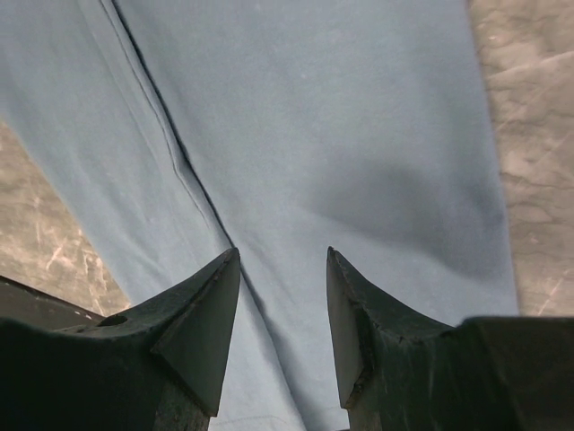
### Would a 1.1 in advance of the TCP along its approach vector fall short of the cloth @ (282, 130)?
Yes

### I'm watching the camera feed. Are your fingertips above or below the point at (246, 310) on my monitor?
Above

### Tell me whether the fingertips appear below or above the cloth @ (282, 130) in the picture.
Below

